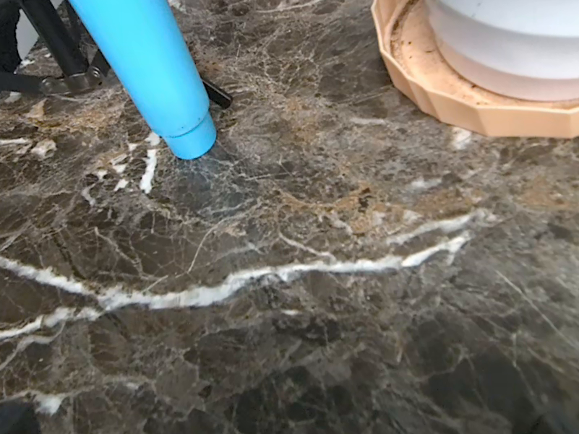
- farther from viewpoint pixel (482,354) vs pixel (288,179): Pixel (288,179).
- farther from viewpoint pixel (201,44) vs pixel (493,170): Pixel (201,44).
- farther from viewpoint pixel (282,336) vs pixel (242,214): Pixel (242,214).
- range to pixel (576,162): 19.0 cm.
- point-to-point distance pixel (493,170)–pixel (576,162): 3.0 cm.
- 3D distance between pixel (288,179) and pixel (282,336): 6.6 cm.
